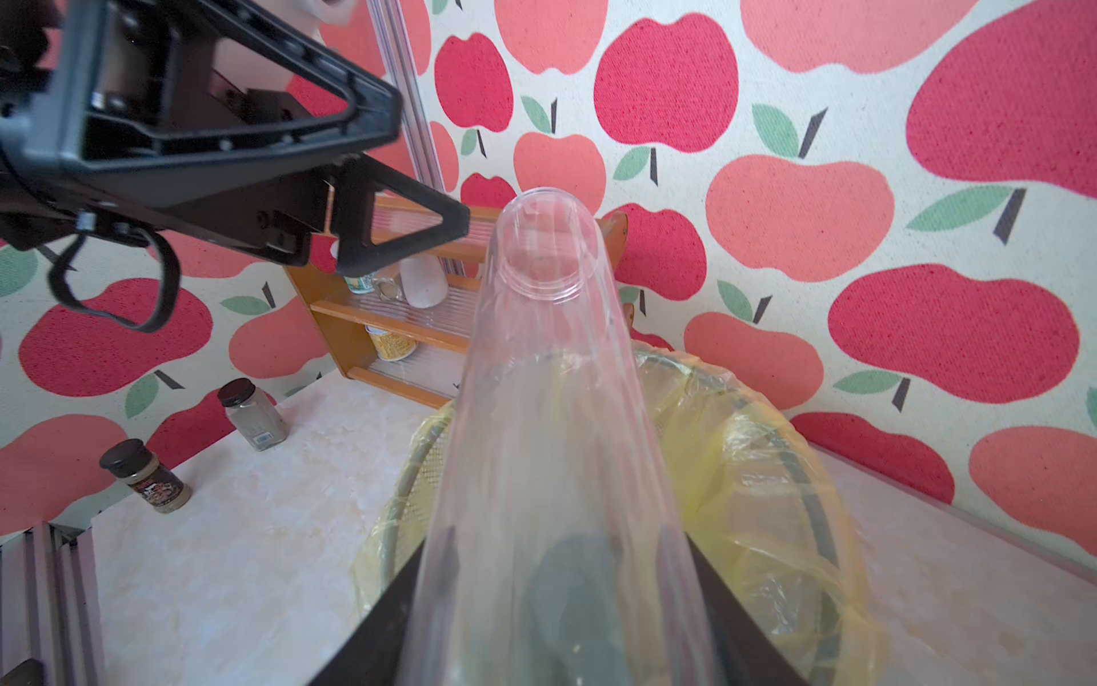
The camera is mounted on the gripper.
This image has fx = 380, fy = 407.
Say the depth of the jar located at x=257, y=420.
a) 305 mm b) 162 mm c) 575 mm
c
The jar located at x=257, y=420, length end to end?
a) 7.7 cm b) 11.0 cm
b
